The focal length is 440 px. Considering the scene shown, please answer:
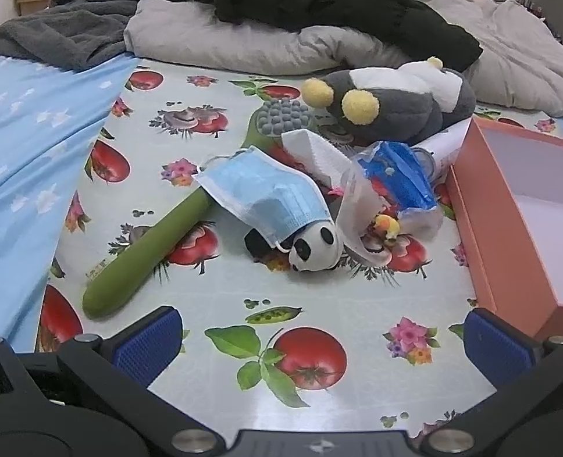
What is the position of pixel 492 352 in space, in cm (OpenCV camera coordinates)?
(5.7, 3.5, 10.6)

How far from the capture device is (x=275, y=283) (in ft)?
1.516

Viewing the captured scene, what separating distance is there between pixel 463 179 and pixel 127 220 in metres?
0.449

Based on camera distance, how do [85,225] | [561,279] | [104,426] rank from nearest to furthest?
[104,426] < [85,225] < [561,279]

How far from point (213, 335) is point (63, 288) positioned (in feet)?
0.503

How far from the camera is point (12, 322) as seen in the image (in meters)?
0.362

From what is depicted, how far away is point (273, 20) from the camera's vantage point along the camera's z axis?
0.844 m

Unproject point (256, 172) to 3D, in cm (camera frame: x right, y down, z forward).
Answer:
(-3.0, -6.4, 50.5)

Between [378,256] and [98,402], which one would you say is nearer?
[98,402]

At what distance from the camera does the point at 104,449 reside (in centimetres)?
5.5

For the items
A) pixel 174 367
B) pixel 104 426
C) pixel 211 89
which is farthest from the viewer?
pixel 211 89

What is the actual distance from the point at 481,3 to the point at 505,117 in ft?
2.109

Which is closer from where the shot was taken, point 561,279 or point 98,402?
point 98,402

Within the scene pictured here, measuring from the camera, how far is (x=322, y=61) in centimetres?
80.6

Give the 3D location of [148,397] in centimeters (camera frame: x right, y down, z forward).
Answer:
(-2.4, 3.0, 7.1)

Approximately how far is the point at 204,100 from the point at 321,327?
0.459m

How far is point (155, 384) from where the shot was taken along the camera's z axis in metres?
0.361

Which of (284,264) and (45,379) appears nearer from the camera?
(45,379)

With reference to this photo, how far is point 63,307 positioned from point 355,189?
1.088ft

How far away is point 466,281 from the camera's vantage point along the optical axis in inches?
19.33

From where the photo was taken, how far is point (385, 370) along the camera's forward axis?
395mm

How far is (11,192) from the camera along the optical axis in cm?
48.5

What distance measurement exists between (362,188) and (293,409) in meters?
0.260
